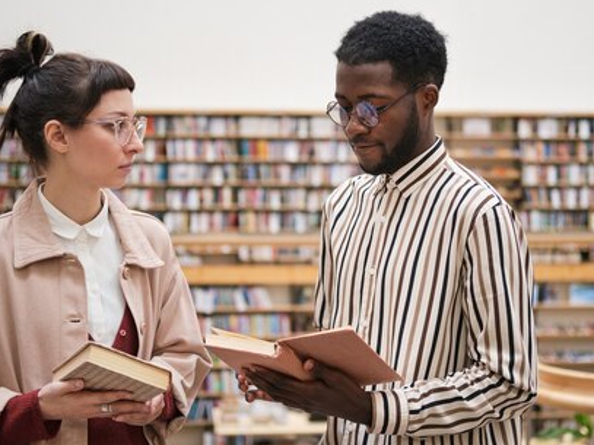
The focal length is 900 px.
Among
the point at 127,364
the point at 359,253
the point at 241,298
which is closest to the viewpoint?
the point at 127,364

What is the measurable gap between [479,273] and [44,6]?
27.0 feet

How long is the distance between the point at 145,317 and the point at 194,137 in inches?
285

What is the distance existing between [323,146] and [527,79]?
238 cm

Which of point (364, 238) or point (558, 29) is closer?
point (364, 238)

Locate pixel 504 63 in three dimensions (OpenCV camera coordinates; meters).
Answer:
(2.20, -1.69, 9.42)

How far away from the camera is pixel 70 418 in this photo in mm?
1514

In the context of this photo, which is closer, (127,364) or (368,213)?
(127,364)

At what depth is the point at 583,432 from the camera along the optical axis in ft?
24.2

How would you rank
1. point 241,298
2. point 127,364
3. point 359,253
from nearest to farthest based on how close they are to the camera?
1. point 127,364
2. point 359,253
3. point 241,298

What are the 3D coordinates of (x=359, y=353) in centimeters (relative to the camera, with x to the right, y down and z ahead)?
(10, 22, 148)

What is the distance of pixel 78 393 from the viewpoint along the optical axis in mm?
1496

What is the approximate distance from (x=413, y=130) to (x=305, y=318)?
688cm

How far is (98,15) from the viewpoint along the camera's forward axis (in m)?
8.99

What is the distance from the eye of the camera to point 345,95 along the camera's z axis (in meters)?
1.66

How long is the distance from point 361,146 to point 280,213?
735 cm

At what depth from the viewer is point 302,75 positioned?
9.24 metres

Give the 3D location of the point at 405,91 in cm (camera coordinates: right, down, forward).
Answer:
(20, -24, 164)

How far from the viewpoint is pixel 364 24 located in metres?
1.71

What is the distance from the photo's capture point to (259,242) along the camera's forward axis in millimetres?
7741

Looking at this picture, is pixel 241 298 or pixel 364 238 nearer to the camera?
pixel 364 238

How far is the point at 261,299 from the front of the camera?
835 cm

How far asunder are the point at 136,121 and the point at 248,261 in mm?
6957
